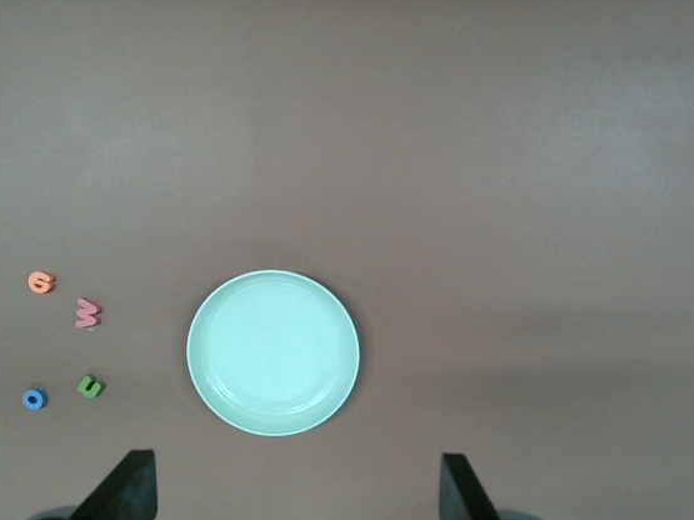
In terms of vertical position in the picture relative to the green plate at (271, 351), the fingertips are further down.
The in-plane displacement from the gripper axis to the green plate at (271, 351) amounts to 6.0 centimeters to the left and 6.3 centimeters down.
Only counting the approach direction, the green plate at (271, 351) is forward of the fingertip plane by 40.8 centimeters.
